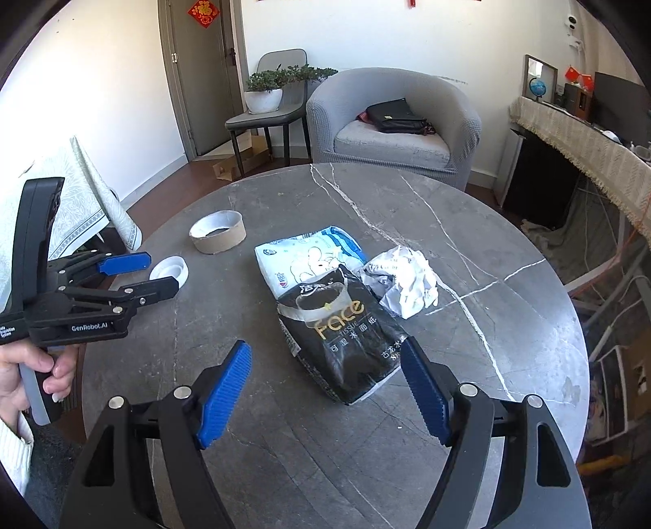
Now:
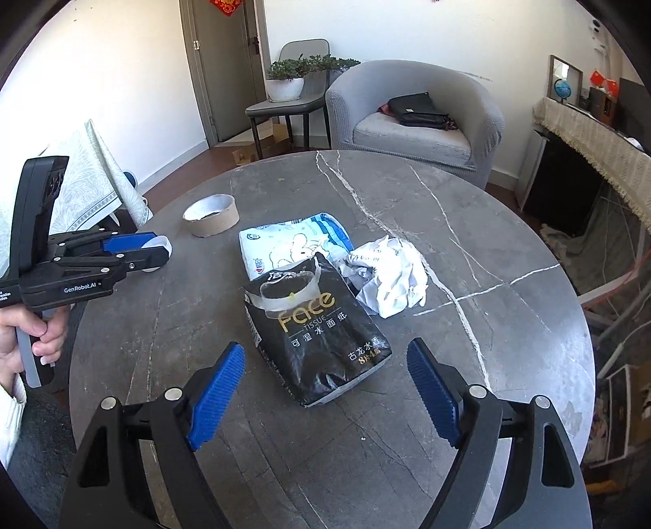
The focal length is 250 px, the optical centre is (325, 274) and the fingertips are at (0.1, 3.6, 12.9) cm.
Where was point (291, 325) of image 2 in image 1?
[327, 333]
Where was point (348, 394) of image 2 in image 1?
[380, 390]
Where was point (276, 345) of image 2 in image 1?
[315, 352]
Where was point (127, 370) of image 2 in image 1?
[150, 393]
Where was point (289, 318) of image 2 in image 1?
[325, 326]
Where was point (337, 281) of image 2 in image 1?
[362, 290]
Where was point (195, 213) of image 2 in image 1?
[201, 230]
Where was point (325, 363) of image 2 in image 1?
[362, 364]
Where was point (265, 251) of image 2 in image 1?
[285, 265]
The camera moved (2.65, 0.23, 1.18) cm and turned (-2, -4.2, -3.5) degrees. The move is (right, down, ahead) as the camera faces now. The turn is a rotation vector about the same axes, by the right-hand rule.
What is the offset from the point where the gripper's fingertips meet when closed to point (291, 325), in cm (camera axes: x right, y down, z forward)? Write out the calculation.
Match in image 1: (327, 333)
Lens distortion: small
With the camera's turn undone = (327, 333) rotated by (2, 4.2, 3.5) degrees = (342, 325)
Shift in x = 342 - 291 = 51 px
Pixels from centre = 342 - 325 = 17 px
Depth = (focal length · move right - pixels from centre · move ahead) / shift = (250 · 2.65 - 17 · 1.18) / 51 = (662.5 - 20.06) / 51 = 642.44 / 51 = 12.6 cm
Right of the camera = (x - centre x) · depth / focal length = (291 - 325) · 12.6 / 250 = -1.7 cm
Down from the camera = (y - centre y) · depth / focal length = (325 - 274) · 12.6 / 250 = 2.6 cm
Offset = (right, down, depth) - fingertips = (-1.7, 2.6, 12.6) - (0.1, 3.6, 12.9) = (-1.8, -1.0, -0.3) cm
If I closed now, would that point be between the fingertips? maybe
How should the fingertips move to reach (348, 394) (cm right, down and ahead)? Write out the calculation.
Match in image 1: (380, 390)
Lens distortion: small
With the camera's turn undone = (380, 390) rotated by (2, 4.2, 3.5) degrees = (392, 385)
Shift in x = 392 - 348 = 44 px
Pixels from centre = 392 - 325 = 67 px
Depth = (focal length · move right - pixels from centre · move ahead) / shift = (250 · 2.65 - 67 · 1.18) / 44 = (662.5 - 79.06) / 44 = 583.44 / 44 = 13.3 cm
Right of the camera ≈ 1.4 cm
Down from the camera ≈ 7.0 cm
Offset = (right, down, depth) - fingertips = (1.4, 7.0, 13.3) - (0.1, 3.6, 12.9) = (1.3, 3.4, 0.4) cm
If I closed now, would that point be between the fingertips? no
